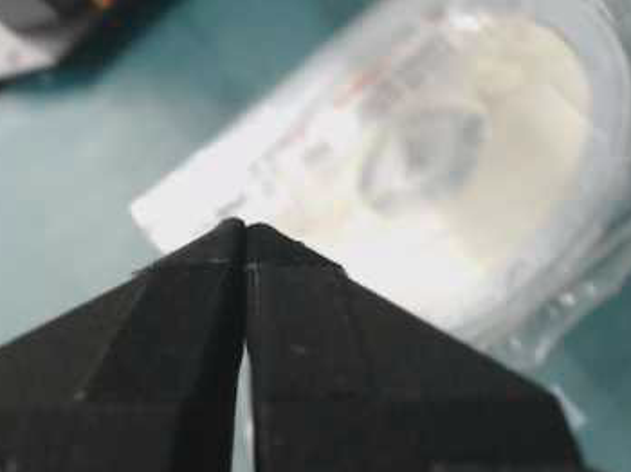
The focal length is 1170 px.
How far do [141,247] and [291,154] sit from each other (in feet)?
0.284

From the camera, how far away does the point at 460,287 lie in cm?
42.3

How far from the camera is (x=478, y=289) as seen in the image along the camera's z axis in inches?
16.46

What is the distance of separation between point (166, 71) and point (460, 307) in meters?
0.266

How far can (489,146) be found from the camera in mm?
453

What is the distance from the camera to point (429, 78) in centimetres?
49.3

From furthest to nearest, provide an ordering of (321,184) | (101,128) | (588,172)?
(101,128), (321,184), (588,172)

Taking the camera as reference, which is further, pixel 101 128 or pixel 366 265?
pixel 101 128

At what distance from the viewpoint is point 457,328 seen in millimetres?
415

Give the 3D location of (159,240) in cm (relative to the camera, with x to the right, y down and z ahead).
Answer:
(-7.2, 0.2, 54.1)

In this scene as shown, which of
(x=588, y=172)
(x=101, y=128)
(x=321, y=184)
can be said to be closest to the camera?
(x=588, y=172)

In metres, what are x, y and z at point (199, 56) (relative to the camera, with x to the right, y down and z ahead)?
(-0.061, -0.094, 0.611)

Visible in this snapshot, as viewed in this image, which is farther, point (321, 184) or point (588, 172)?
point (321, 184)

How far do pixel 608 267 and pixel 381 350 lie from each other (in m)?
0.305

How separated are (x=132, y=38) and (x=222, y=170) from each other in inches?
6.20

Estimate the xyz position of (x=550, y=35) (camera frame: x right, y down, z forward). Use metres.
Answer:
(0.093, -0.079, 0.464)

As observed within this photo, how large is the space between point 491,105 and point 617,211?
0.082m

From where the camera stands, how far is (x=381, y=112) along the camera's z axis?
50.0 cm

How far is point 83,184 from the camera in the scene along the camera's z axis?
0.606 meters

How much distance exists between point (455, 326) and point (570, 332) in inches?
1.70

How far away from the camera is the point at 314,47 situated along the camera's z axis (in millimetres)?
557

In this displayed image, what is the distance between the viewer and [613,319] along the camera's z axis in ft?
1.256

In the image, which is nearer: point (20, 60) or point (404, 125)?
point (404, 125)
